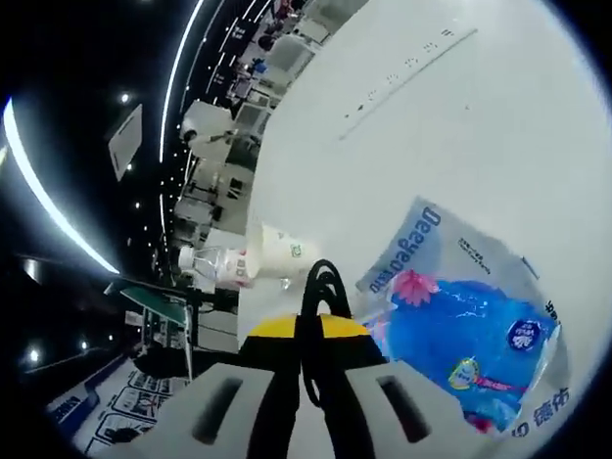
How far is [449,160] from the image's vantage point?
0.472ft

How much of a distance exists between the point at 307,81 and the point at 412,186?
1.920ft

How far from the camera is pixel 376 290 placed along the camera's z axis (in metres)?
0.173

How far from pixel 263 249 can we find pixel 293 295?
11.2 centimetres

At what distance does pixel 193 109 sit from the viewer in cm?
402.4

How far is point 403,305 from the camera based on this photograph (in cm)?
12.3

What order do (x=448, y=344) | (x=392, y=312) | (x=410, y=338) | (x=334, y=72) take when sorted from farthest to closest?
(x=334, y=72) → (x=392, y=312) → (x=410, y=338) → (x=448, y=344)

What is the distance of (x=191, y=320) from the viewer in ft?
1.817

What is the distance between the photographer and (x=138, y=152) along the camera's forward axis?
291.1cm

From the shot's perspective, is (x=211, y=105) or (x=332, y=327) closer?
(x=332, y=327)

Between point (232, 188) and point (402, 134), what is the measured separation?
512.4 centimetres

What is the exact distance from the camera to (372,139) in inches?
9.50

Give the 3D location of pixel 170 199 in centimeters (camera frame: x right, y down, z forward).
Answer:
(-372.5, -82.6, 479.4)

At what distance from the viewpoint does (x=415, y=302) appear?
0.390ft

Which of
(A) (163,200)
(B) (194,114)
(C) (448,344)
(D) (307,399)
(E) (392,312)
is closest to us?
(C) (448,344)

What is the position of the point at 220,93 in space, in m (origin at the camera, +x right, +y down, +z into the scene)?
(-1.427, -2.265, 2.694)

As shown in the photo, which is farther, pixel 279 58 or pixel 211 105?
pixel 211 105

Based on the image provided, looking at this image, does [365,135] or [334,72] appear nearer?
[365,135]

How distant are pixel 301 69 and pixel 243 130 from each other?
1193 millimetres

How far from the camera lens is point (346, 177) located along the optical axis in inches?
10.72

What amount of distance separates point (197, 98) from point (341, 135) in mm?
5819

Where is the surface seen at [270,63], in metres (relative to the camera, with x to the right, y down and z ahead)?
(-0.395, -1.840, 1.720)

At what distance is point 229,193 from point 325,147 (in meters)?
5.006
